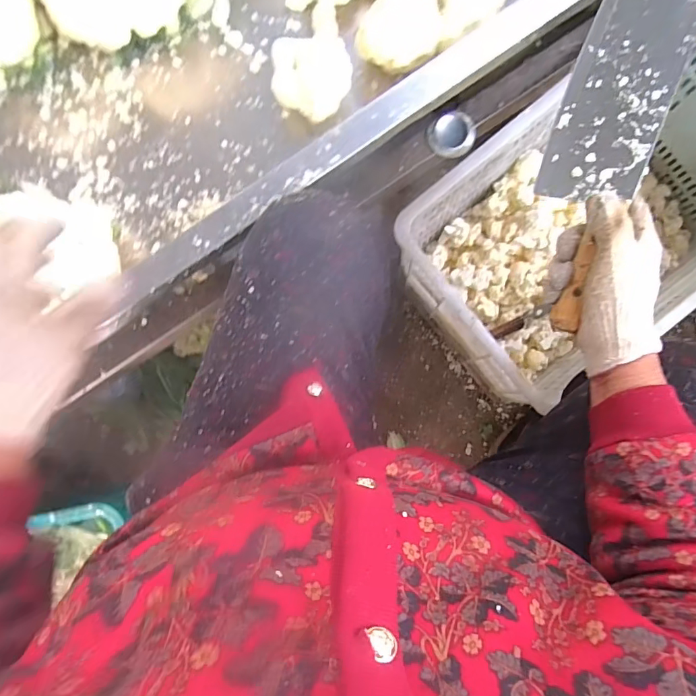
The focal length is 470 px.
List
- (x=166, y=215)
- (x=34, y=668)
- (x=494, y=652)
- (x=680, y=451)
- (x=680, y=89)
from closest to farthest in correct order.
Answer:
(x=494, y=652)
(x=34, y=668)
(x=680, y=451)
(x=166, y=215)
(x=680, y=89)

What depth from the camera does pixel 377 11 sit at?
52.5cm

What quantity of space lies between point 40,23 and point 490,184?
61.1cm

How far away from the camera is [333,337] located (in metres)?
0.45

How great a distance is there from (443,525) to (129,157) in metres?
0.54

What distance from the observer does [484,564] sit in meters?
0.23

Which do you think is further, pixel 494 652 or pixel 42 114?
pixel 42 114

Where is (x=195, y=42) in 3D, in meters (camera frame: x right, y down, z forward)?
(-0.167, -0.338, 0.587)

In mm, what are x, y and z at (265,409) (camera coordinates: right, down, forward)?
(-73, 60, 431)

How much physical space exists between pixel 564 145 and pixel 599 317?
0.556 feet

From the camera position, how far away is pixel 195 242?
0.49m

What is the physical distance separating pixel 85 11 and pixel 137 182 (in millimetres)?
174

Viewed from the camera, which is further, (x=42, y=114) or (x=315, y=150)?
(x=42, y=114)

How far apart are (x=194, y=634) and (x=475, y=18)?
0.60 metres

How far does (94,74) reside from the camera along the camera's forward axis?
594 millimetres

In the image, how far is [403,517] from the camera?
0.25 m

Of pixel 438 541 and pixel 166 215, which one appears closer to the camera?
pixel 438 541

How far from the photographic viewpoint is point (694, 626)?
0.858 ft

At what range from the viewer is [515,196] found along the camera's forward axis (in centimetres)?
77.5

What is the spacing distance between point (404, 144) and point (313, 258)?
0.36 m

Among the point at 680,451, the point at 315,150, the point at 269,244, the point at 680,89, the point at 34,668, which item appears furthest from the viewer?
the point at 680,89

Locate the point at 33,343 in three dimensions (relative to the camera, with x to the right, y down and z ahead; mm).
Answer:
(-212, 0, 337)

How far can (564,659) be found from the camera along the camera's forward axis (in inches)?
7.50
